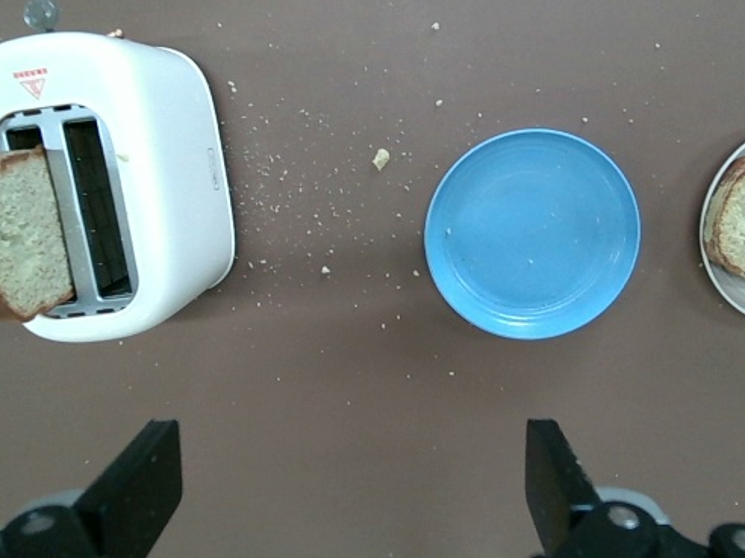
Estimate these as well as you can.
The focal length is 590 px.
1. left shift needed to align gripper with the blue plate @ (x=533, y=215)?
No.
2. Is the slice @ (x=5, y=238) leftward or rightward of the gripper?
left
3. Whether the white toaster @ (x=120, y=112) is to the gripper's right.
No.
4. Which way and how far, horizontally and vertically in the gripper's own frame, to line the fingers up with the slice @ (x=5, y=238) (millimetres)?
231 to the left, 28 up
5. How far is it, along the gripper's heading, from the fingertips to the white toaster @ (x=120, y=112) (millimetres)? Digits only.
243
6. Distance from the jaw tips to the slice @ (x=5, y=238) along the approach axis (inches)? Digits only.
7.8
